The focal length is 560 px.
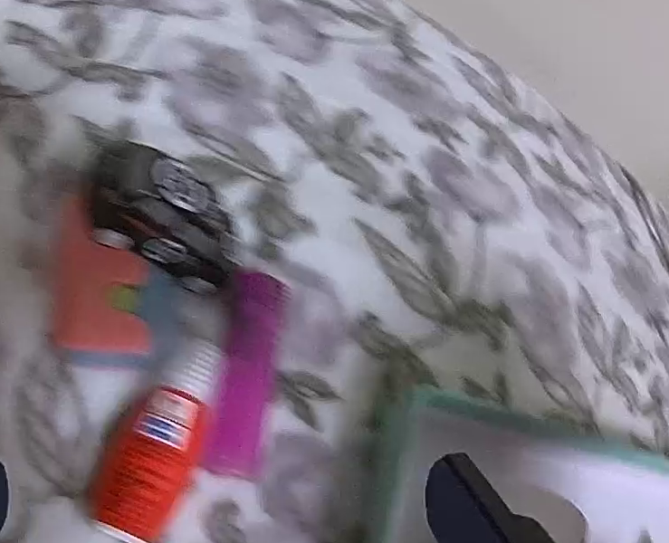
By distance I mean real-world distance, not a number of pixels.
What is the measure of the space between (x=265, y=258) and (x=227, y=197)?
0.03m

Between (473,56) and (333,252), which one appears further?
(473,56)

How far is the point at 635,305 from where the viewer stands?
35.6 cm

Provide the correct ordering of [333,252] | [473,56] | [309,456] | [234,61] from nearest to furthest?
[309,456] < [333,252] < [234,61] < [473,56]

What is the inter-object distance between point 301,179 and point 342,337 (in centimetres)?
8.1

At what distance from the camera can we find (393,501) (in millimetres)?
181

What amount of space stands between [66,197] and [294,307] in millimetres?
106

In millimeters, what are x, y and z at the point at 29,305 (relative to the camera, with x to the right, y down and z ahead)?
(-111, 12, 182)

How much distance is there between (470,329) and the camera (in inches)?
10.61

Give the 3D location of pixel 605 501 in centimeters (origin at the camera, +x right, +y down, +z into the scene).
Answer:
(15.5, 12.0, 26.2)

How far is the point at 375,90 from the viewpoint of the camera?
32.7cm

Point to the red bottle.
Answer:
(148, 455)

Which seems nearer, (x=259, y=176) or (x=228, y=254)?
(x=228, y=254)

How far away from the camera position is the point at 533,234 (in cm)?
32.9

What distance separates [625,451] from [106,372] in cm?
25.2

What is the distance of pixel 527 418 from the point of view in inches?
8.76

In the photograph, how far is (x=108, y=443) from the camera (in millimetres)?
173

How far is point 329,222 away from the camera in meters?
0.26
